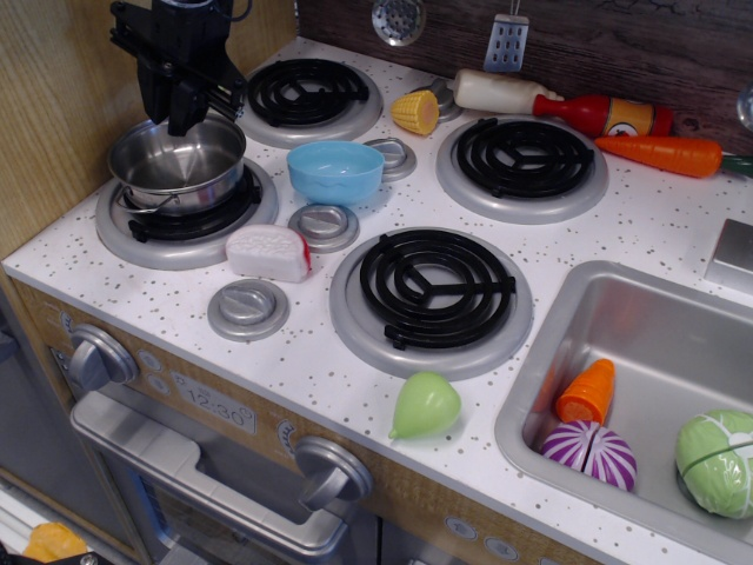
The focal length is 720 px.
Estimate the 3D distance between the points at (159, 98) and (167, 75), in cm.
2.7
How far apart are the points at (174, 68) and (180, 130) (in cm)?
4.3
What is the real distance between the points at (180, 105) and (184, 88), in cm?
1.5
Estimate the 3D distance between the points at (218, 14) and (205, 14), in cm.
2.8
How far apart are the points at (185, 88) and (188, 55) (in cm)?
2.4
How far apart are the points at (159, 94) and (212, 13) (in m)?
0.083
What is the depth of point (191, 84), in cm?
46.0
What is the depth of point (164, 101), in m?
0.504
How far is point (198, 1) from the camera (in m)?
0.410
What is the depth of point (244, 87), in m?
0.452
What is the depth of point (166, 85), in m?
0.493
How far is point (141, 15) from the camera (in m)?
0.457
